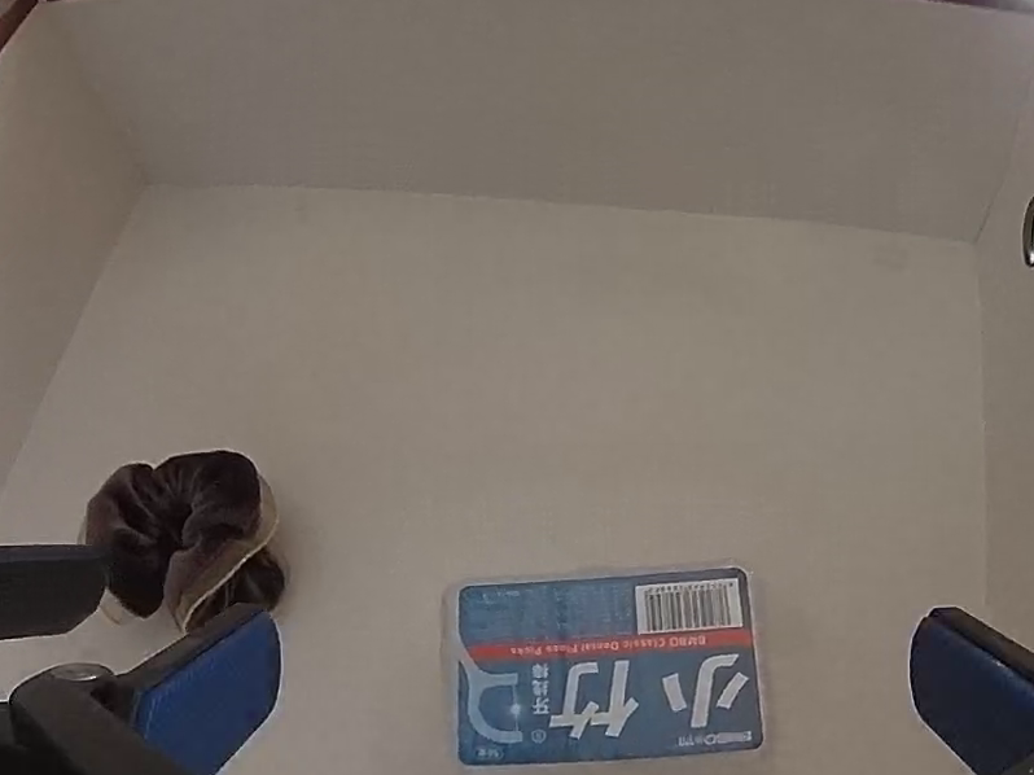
(1) Can you estimate how long the blue dental floss pick box at [587, 671] is?
Solution: 7.3 cm
(2) Compute the depth of the blue dental floss pick box at [587, 671] in camera coordinates.
Solution: 21.9 cm
